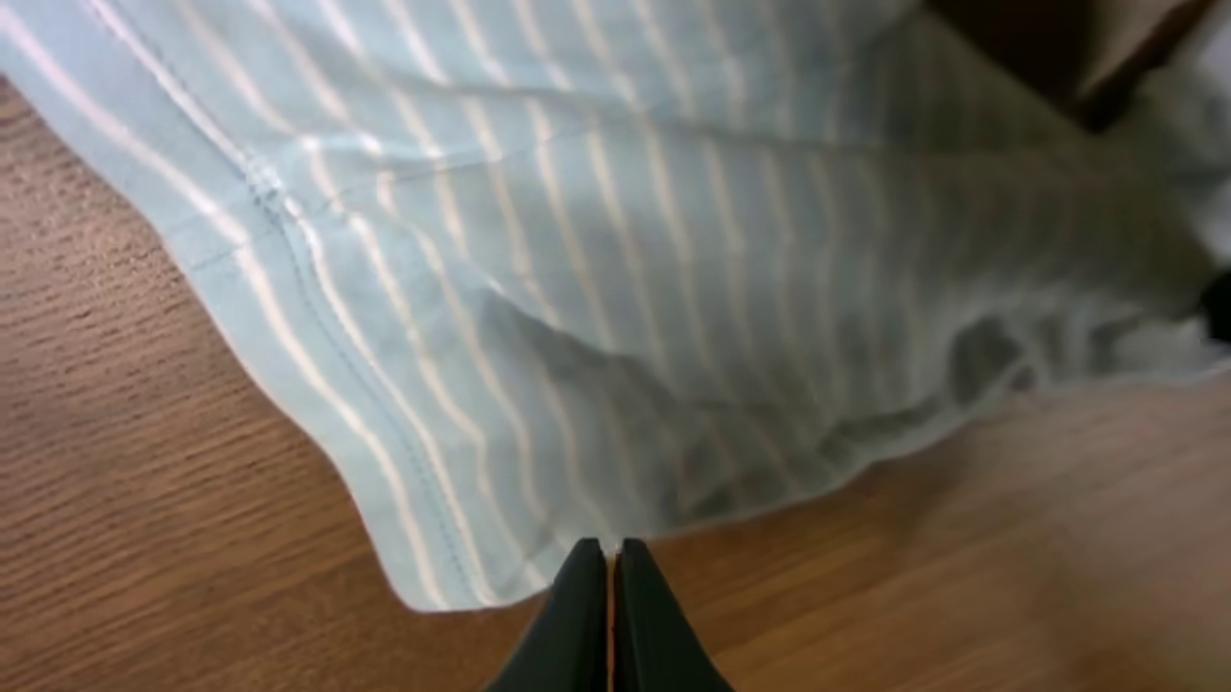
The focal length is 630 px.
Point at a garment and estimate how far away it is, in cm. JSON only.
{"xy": [674, 252], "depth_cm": 13.5}
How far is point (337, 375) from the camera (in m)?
0.129
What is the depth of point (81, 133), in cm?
10.6
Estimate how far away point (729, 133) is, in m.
0.130
